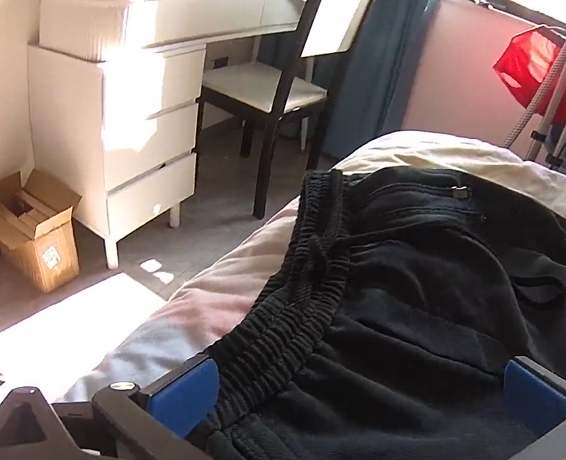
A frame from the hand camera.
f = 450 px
Work out how far the point at (281, 439) is from the point at (448, 39). [millimetres] Answer: 1895
I need to know if the point at (76, 10) is closer than 500 millimeters to the camera. Answer: No
How far does the camera sit from the point at (203, 247)? [millimetres] Answer: 1527
